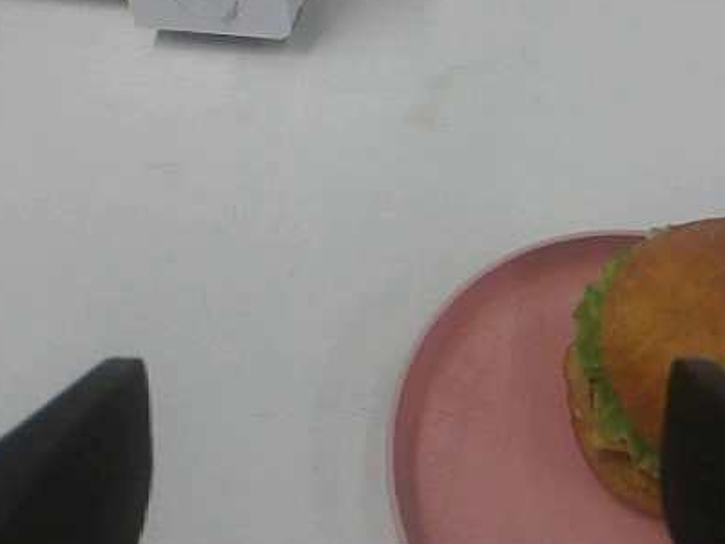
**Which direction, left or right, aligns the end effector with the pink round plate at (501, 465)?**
right

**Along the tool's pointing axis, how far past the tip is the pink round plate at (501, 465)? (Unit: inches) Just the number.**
7.5

